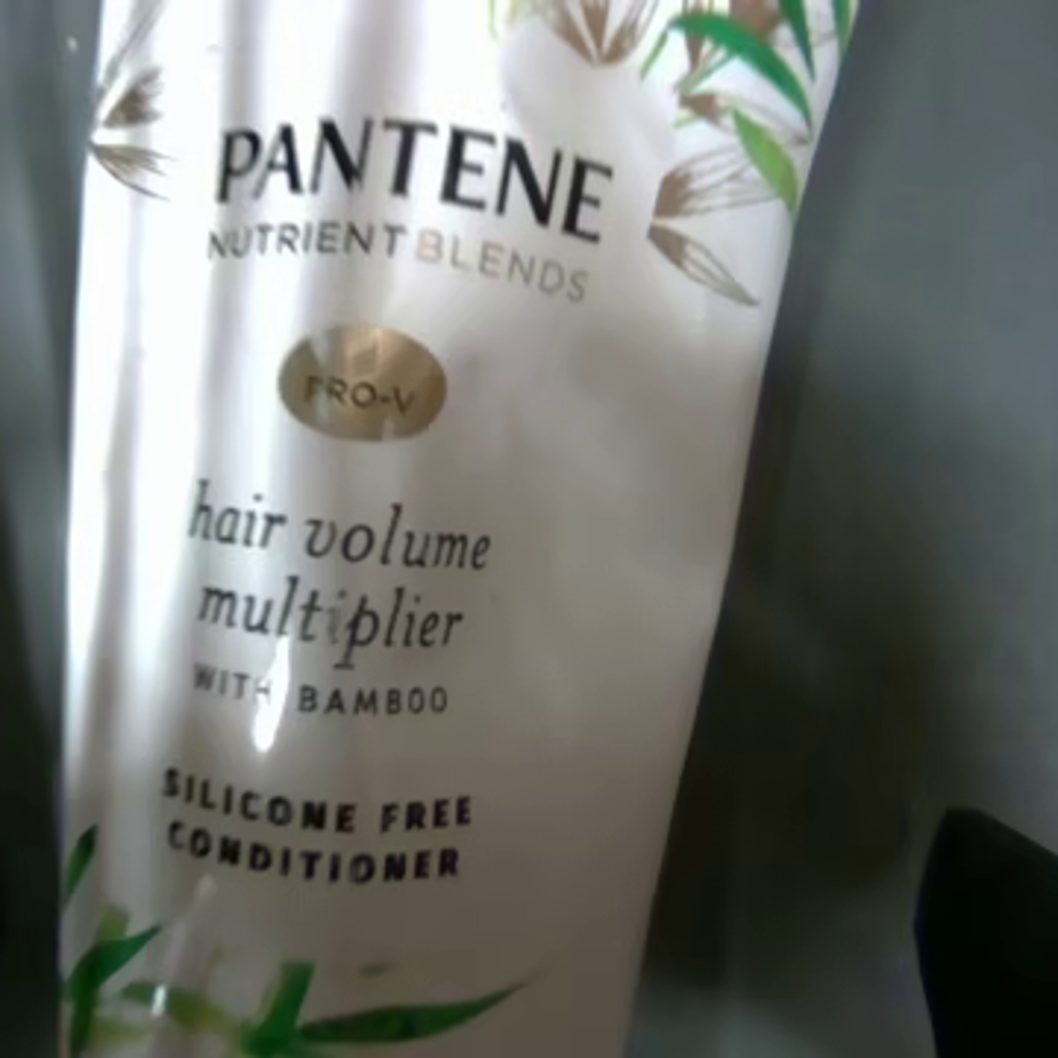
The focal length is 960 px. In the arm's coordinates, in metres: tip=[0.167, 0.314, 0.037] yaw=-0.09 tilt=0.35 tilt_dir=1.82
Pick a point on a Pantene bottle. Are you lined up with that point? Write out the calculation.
Pantene bottle: pixel (439, 201)
Going straight down, the gripper lands at: (425, 869)
Error right in the image ≈ 0.001 m
Error up in the image ≈ 0.061 m
Image right, in the arm's axes = (cos(yaw), sin(yaw)) = (cos(-0.09), sin(-0.09)) = (0.996, -0.090)
Image up, in the arm's axes = (-sin(yaw), cos(yaw)) = (0.090, 0.996)
Move = error right * image right + error up * image up = 0.001 * (0.996, -0.090) + 0.061 * (0.090, 0.996) = (0.006, 0.061) m
New position = tip + move = (0.167, 0.314) + (0.006, 0.061) = (0.173, 0.375) m
Distance to move = sqrt(0.006^2 + 0.061^2) = 0.061 m
Lined up (within 0.02 m)? 0.061 >= 0.02, so no
